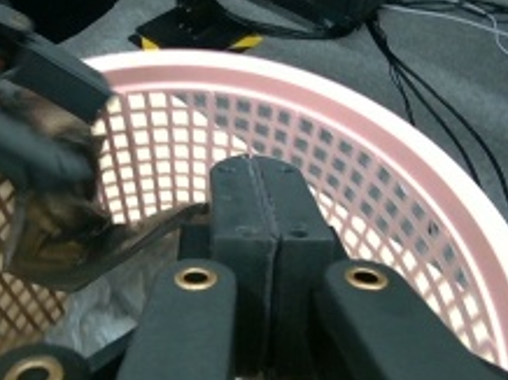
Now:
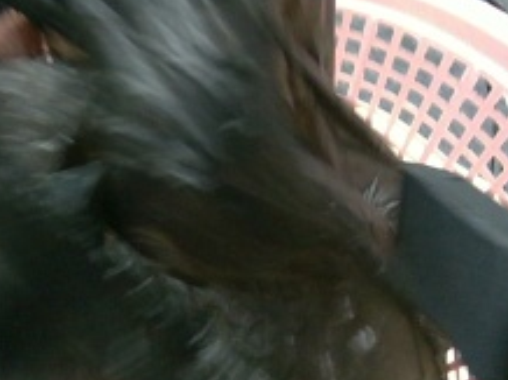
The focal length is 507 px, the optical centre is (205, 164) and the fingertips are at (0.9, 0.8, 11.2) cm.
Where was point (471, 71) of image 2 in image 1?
[374, 161]
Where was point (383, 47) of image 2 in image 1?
[304, 137]
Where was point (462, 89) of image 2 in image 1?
[368, 176]
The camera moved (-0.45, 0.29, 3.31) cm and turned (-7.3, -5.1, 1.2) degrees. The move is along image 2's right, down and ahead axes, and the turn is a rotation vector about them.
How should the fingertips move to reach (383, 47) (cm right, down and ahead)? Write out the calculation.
Match in image 1: (304, 137)
Lens distortion: small
With the camera's turn undone = (304, 137) rotated by (7.3, 5.1, -1.2) degrees = (352, 67)
Parallax in x = 352 - 383 = -31 px
Pixels from centre = 352 - 205 = 147 px
Depth = (focal length × move right - pixels from centre × move ahead) / parallax = (507 × (-0.45) - 147 × 3.31) / (-31) = (-228.15 - 486.57) / (-31) = -714.72 / (-31) = 23.1 cm
Right of the camera = (x - centre x) × depth / focal length = (383 - 205) × 23.1 / 507 = 8.1 cm
Down from the camera = (y - centre y) × depth / focal length = (47 - 164) × 23.1 / 507 = -5.3 cm
From the fingertips = (right, down, depth) - fingertips = (8.1, -5.3, 23.1) - (0.9, 0.8, 11.2) = (7.2, -6.1, 11.9) cm
Would closing now pinch that exact spot? no
